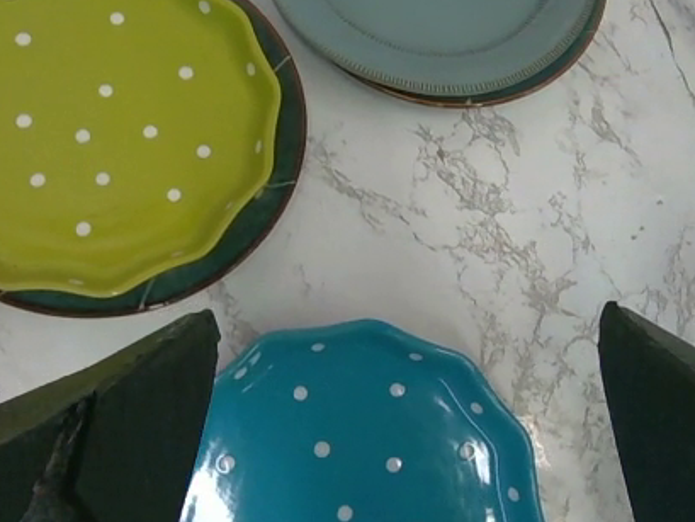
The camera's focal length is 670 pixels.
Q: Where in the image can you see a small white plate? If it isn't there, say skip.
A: skip
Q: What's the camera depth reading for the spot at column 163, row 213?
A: 361 mm
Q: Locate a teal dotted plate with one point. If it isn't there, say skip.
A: column 354, row 495
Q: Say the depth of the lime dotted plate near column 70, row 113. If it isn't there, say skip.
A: 366 mm
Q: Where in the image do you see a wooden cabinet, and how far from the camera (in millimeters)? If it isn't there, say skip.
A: skip
